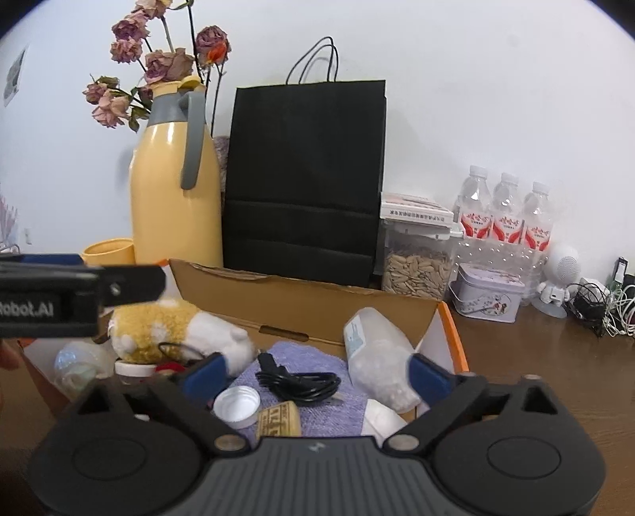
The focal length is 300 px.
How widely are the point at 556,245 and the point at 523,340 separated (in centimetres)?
22.1

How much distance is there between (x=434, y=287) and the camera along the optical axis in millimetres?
405

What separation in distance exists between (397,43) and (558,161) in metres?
0.37

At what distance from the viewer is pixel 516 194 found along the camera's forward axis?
16.39 inches

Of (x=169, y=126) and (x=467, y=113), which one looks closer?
(x=169, y=126)

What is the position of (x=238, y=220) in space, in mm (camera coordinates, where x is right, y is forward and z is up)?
(-133, 473, 110)

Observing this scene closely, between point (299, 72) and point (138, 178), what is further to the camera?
point (299, 72)

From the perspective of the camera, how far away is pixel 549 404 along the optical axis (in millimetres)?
63

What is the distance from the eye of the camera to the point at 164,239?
0.35 meters

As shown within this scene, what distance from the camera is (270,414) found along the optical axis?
14.7 centimetres

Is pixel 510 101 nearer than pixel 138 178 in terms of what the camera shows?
No

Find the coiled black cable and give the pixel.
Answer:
[302, 382]

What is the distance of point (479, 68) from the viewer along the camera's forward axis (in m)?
0.36

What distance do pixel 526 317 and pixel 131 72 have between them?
3.523 feet

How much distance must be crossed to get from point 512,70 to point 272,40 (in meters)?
0.47

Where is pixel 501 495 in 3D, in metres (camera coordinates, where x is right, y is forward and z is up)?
(0.032, 0.035, -0.037)

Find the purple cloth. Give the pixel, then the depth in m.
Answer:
(313,357), 0.240 m

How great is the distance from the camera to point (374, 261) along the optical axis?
44.1cm

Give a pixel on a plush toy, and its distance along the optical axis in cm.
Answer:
(158, 325), 21.7 cm

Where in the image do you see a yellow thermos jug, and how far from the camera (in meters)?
(175, 190), 0.329 meters

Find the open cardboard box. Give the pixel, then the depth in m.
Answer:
[317,302], 0.308 m

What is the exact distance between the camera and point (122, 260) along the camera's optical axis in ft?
1.21

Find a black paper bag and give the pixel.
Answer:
(305, 179)
